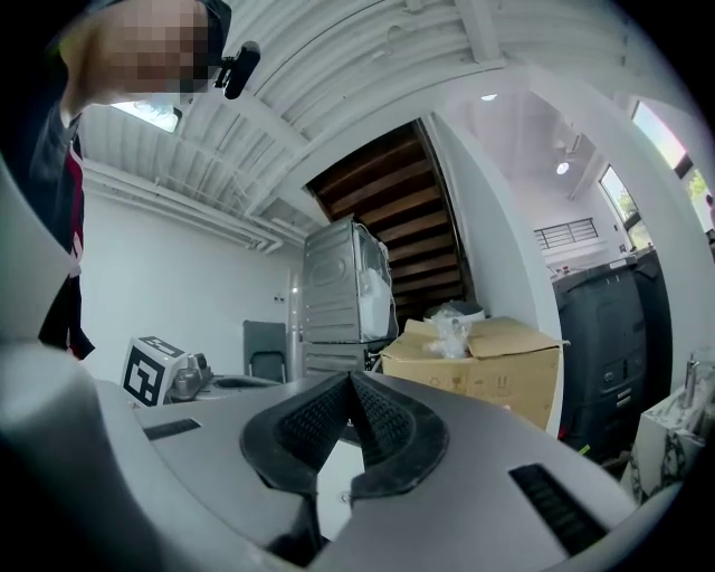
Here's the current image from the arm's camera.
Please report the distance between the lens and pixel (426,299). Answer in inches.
91.4 inches.
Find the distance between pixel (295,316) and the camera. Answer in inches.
102.8 inches.
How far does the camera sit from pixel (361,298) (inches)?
38.3 inches.
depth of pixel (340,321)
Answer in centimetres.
98.4 centimetres.
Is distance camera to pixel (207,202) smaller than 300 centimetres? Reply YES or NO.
YES.
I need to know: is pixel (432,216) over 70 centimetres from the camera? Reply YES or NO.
YES.
